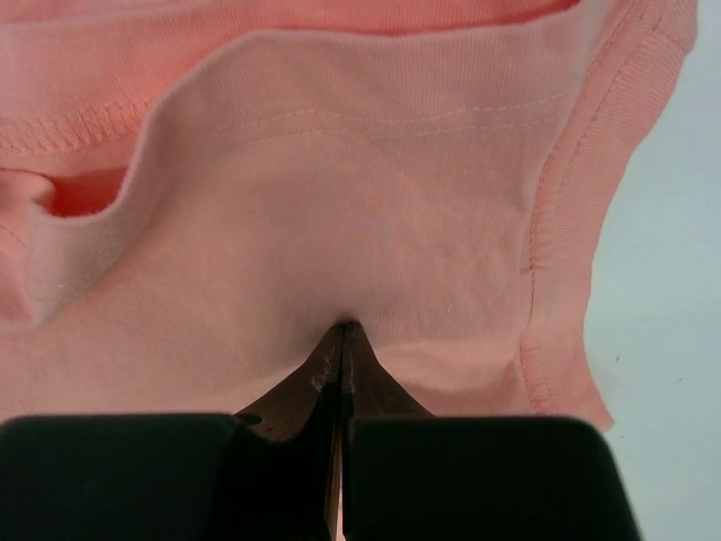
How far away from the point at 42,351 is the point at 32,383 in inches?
0.49

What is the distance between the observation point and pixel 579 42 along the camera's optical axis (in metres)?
0.116

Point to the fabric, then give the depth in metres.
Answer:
[372,192], 0.128 metres

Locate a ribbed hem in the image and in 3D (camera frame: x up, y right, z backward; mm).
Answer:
(564, 227), at (15, 64, -140)

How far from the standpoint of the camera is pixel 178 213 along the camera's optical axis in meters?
0.124

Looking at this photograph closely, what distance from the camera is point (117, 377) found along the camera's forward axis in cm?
14.0

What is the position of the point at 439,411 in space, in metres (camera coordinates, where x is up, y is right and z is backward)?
(-0.052, 0.029, -0.168)

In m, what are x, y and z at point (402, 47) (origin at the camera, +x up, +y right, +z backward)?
(0.056, 0.010, -0.109)

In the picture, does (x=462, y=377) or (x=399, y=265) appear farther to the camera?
(x=462, y=377)

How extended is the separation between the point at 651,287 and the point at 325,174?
0.442 ft

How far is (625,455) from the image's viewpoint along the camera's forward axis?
0.229m

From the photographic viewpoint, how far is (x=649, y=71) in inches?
4.80

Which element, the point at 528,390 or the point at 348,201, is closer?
the point at 348,201

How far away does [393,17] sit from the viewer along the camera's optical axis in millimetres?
107

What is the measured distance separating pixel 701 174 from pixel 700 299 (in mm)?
60

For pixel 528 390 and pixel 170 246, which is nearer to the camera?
pixel 170 246

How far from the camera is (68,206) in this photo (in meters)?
0.115

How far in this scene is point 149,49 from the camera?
104 millimetres

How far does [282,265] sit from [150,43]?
0.065m
